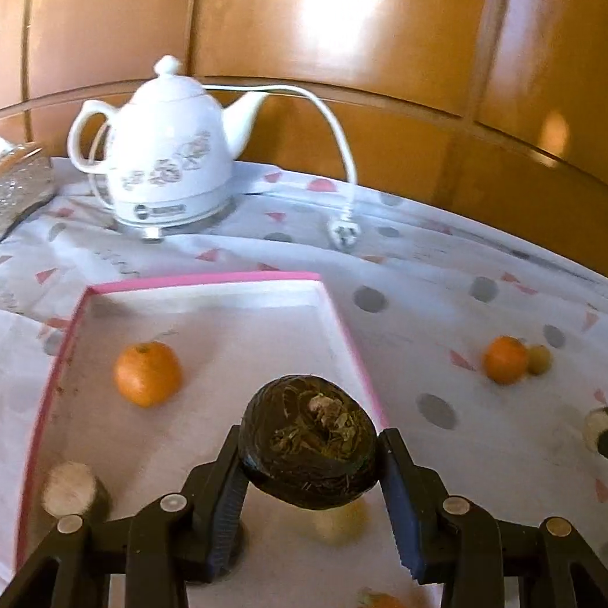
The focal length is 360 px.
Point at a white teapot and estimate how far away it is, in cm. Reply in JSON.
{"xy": [169, 160], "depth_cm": 29.2}
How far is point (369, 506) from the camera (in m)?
0.170
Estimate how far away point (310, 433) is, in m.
0.099
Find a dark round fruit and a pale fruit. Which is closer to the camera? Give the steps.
Dark round fruit: pixel (309, 440), depth ≈ 9.8 cm
Pale fruit: pixel (343, 523), depth ≈ 14.6 cm
Comparison: 9.8 < 14.6
Closer to the camera: dark round fruit
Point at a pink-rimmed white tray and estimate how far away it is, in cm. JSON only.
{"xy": [346, 337], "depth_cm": 22.0}
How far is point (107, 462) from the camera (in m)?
0.163
